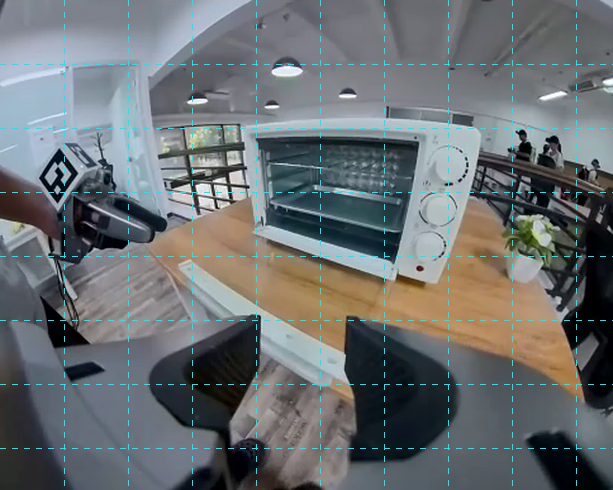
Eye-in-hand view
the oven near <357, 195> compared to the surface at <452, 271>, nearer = the surface at <452, 271>
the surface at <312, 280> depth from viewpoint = 14 inches
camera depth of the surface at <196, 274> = 12 inches
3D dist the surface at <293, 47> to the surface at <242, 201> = 187 inches
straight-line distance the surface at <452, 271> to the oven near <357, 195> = 13 inches
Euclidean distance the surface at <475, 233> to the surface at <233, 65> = 223 inches
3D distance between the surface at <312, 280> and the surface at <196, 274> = 8 inches
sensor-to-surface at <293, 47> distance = 117 inches
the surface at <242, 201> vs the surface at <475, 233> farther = the surface at <242, 201>
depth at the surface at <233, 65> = 130 inches
